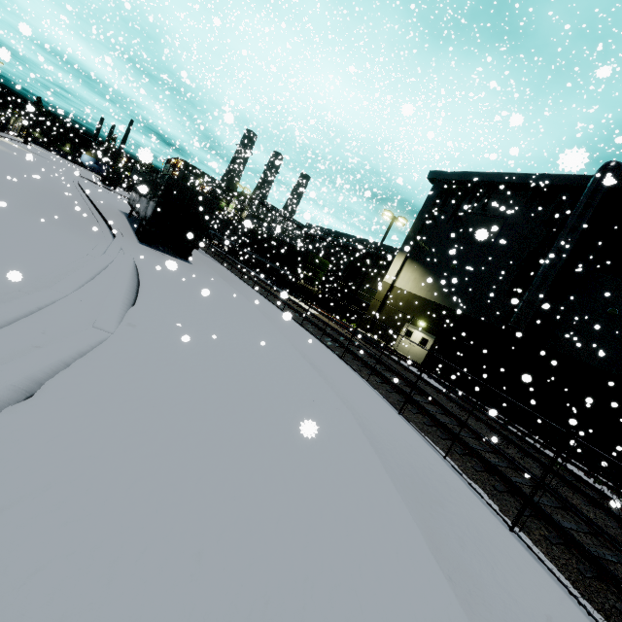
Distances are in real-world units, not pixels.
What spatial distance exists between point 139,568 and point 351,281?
34098 mm

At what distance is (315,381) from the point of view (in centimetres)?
801

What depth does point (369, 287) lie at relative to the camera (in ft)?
108

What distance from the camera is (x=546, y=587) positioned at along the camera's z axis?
462 centimetres

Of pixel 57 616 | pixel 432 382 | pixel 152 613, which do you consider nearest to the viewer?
pixel 57 616

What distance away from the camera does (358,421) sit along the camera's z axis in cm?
753

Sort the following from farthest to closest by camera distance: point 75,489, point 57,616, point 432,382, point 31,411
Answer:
point 432,382 → point 31,411 → point 75,489 → point 57,616

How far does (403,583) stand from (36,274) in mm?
8619

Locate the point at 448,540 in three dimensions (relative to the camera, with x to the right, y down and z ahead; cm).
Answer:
(216, 361, 488)

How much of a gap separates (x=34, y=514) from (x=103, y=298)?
5.28 metres

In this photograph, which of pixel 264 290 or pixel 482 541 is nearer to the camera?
pixel 482 541

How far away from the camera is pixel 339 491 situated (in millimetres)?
4125

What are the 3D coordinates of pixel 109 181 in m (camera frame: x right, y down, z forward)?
(-41.50, -26.70, 64.00)

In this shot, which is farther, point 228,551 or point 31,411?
point 31,411

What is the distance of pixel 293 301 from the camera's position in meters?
22.2

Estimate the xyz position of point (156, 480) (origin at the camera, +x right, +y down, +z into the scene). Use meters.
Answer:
(-1.46, 1.61, 2.95)

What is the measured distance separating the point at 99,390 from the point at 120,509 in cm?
174

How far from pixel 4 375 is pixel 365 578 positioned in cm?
419

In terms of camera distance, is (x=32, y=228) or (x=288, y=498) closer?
(x=288, y=498)

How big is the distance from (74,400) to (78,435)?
1.91 ft

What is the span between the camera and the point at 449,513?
5.52 meters

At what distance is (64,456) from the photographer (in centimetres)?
274

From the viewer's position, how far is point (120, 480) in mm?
2768
